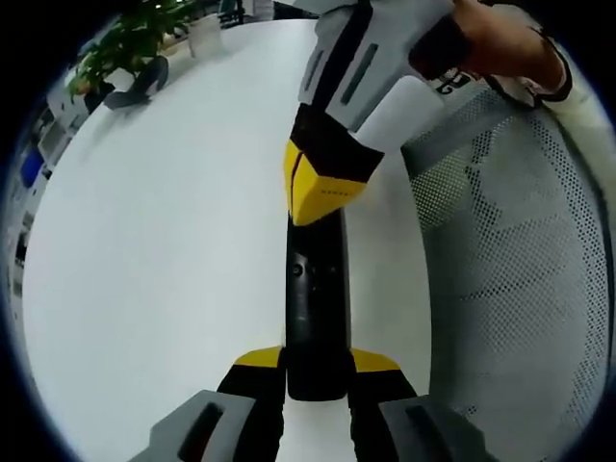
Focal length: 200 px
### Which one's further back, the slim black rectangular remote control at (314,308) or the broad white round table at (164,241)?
broad white round table

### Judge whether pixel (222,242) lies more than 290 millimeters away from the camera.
No.

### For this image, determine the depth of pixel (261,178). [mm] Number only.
165

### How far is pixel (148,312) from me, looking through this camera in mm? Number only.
121

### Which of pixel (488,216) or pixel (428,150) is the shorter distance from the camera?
pixel (488,216)

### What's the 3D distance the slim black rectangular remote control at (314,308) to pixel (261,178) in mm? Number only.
118

